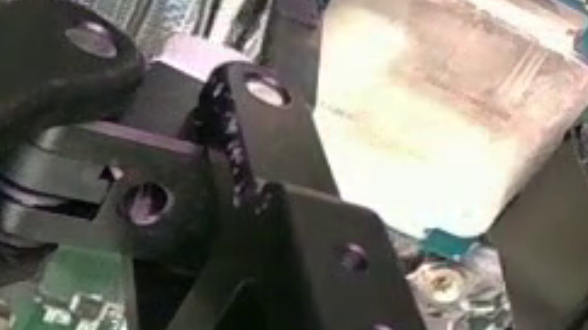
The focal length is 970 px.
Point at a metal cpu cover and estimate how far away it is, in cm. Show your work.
Position in the image: (458, 74)
Endpoints: (323, 33), (557, 140)
Size in the image = √((557 - 323)² + (140 - 33)²) = 257 px
Real size ≈ 4.0 cm
Distance from the camera = focal length · real size / size in the image = 970 · 4.0 / 257 = 15.1 cm
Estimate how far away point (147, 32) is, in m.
0.16
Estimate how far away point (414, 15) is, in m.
0.14
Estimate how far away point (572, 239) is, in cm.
13.6
